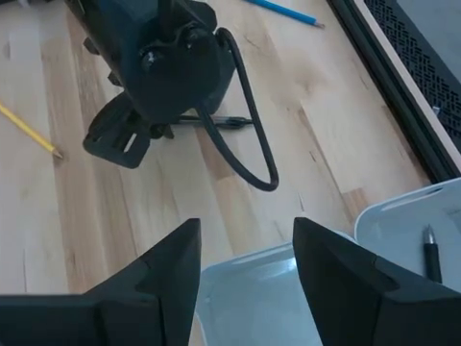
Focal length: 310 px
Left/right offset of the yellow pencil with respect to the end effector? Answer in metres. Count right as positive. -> -0.266
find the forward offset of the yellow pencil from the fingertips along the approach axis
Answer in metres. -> 0.296
